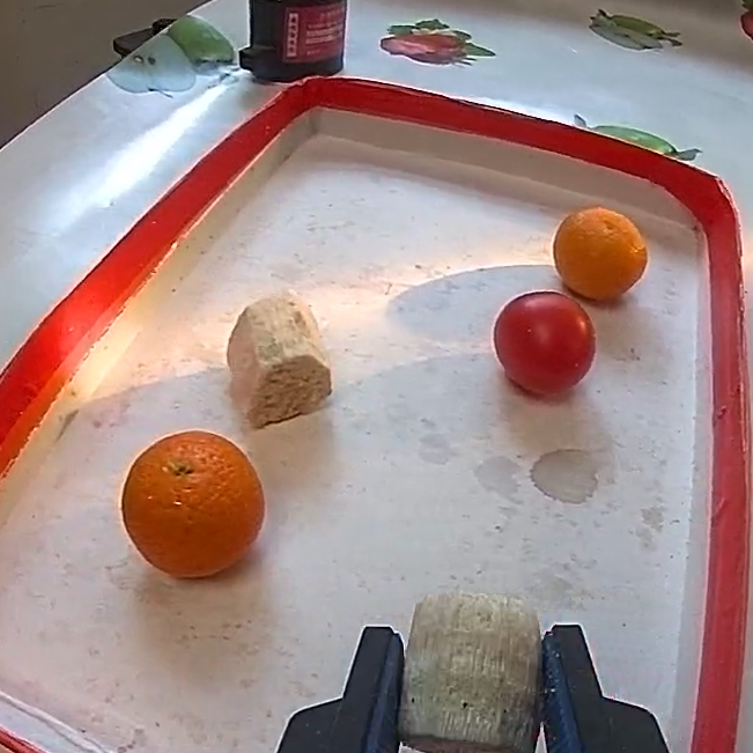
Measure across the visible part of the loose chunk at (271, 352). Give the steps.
Real size: about 3.6 cm
Edges: (255, 301), (292, 418)
Apparent size = sqrt((292 - 255)^2 + (418 - 301)^2) = 123 px
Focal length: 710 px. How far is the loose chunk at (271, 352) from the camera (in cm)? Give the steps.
Depth = focal length * real size / apparent size = 710 * 3.6 / 123 = 20.8 cm
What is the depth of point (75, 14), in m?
1.27
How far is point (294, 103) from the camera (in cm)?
29.3
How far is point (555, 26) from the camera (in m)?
0.48
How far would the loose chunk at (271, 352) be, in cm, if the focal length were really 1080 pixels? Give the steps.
Depth = focal length * real size / apparent size = 1080 * 3.6 / 123 = 31.6 cm
